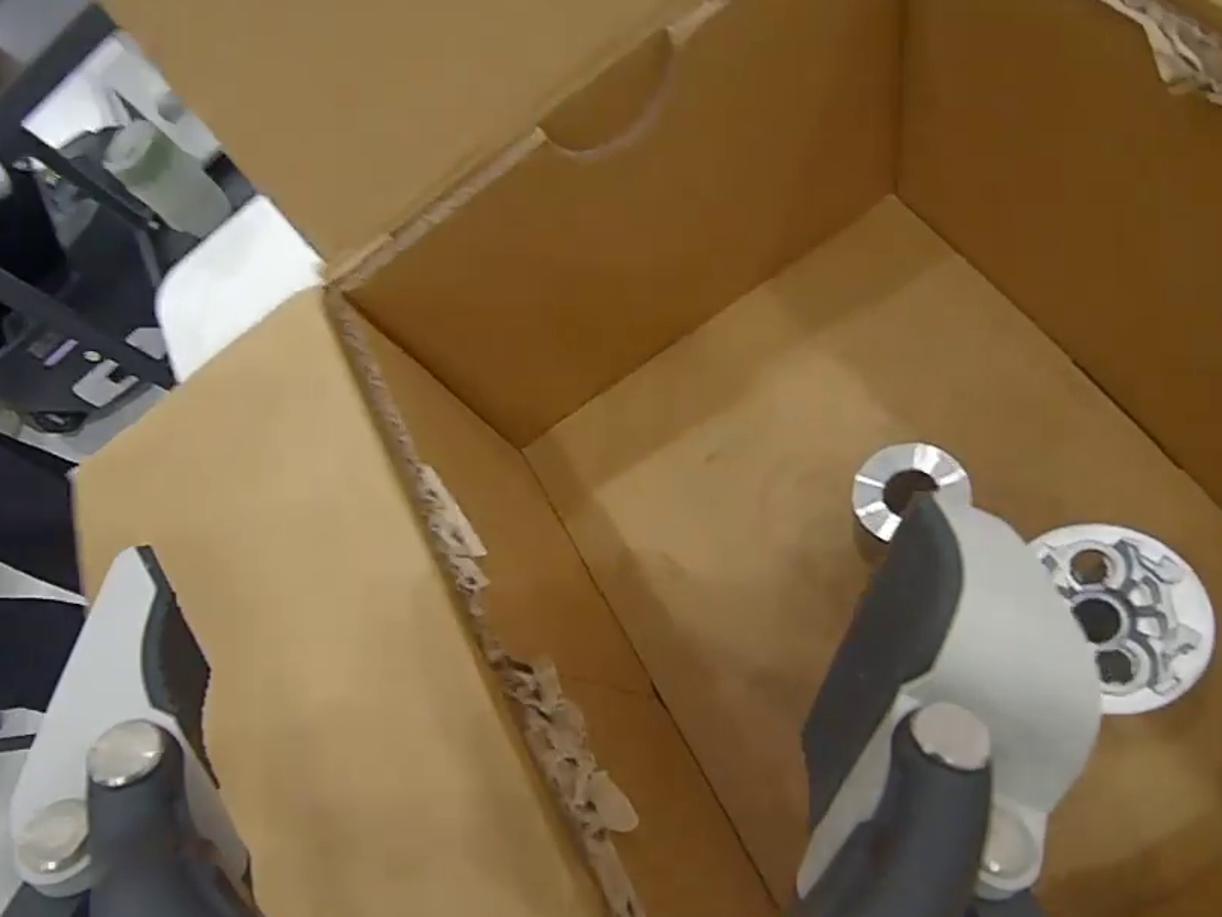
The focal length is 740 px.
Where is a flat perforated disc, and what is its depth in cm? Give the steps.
Position in the image: (1128, 613)
Edge pixels: (1099, 523), (1177, 700)
Apparent span = √((1177 - 1099)² + (700 - 523)²) = 193 px
Real span ≈ 5.4 cm
Distance = focal length · real span / apparent span = 740 · 5.4 / 193 = 20.7 cm
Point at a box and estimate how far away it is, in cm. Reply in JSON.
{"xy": [701, 525], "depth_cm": 33.4}
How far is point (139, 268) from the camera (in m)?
1.00
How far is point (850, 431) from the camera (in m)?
0.32
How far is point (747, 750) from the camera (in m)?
0.30
